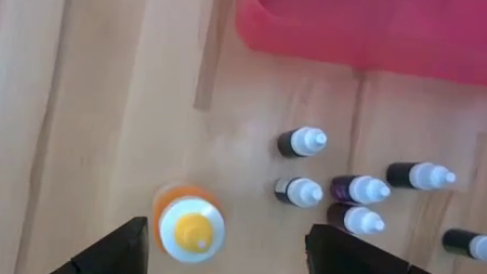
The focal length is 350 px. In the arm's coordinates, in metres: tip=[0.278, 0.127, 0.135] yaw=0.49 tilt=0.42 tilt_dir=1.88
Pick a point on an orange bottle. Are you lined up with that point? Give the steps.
Orange bottle: at (191, 224)
Going straight down, the gripper lands at: (219, 225)
Offset right in the picture ≈ -0.012 m
Offset up in the picture ≈ 0.001 m
Picture right, in the arm's axes = (cos(yaw), sin(yaw)) = (cos(0.49), sin(0.49)) = (0.882, 0.471)
Picture up, in the arm's axes = (-sin(yaw), cos(yaw)) = (-0.471, 0.882)
Move = offset right × picture right + offset up × picture up = -0.012 × (0.882, 0.471) + 0.001 × (-0.471, 0.882) = (-0.011, -0.005) m
Target = tip + move = (0.278, 0.127) + (-0.011, -0.005) = (0.267, 0.122) m
Distance to move = √((-0.011)² + (-0.005)²) = 0.012 m
Lined up (within 0.02 m)? 0.012 < 0.02, so yes
